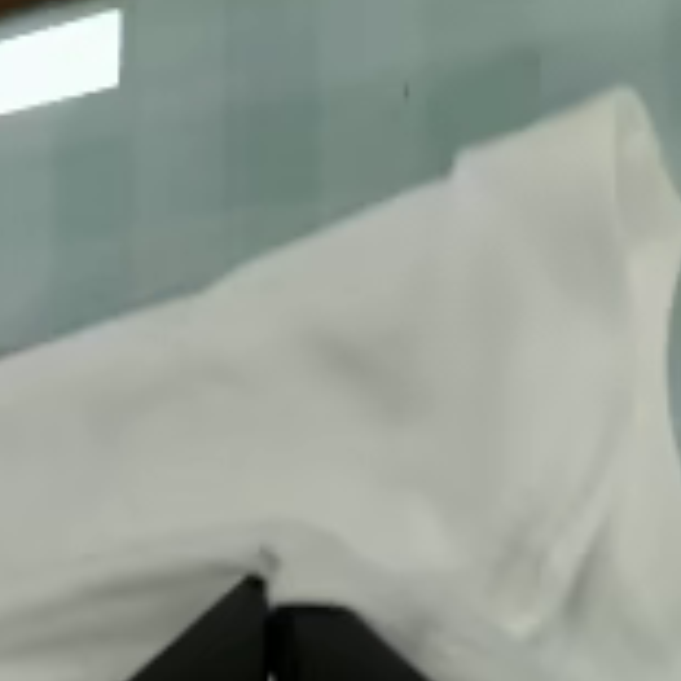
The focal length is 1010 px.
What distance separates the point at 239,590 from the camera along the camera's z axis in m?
0.18

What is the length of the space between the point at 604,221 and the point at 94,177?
198 mm

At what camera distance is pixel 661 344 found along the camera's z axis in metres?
0.31

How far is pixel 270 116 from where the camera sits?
0.38m

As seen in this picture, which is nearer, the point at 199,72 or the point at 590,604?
the point at 590,604

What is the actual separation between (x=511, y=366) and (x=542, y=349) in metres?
0.01

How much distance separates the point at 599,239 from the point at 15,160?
240mm

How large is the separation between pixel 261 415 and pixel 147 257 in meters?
0.09

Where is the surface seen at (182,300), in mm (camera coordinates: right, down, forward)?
(-57, -14, 364)

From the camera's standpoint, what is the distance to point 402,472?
31.2 centimetres

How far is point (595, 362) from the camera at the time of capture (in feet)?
1.02

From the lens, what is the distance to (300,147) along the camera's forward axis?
1.215 feet

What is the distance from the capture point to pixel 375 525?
0.31 m

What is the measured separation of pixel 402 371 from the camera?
319 millimetres

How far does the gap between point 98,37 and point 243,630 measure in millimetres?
325

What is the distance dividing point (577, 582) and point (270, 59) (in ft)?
0.72

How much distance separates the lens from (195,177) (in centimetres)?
38.3

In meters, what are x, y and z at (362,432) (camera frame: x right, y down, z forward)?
(0.007, 0.029, 0.319)

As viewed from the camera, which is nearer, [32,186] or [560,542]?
[560,542]

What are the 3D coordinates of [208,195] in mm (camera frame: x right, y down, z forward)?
(-50, -54, 379)
